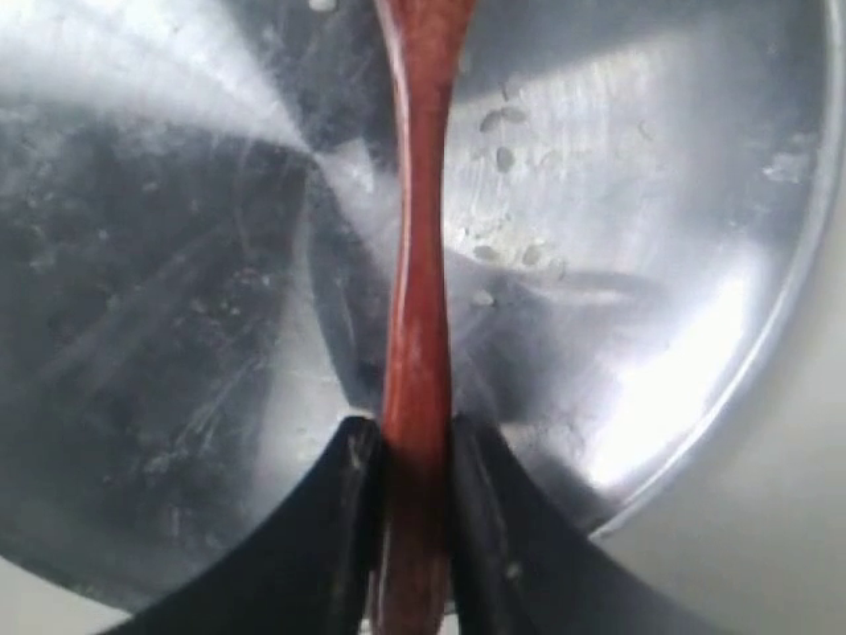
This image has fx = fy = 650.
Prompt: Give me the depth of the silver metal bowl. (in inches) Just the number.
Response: 5.3

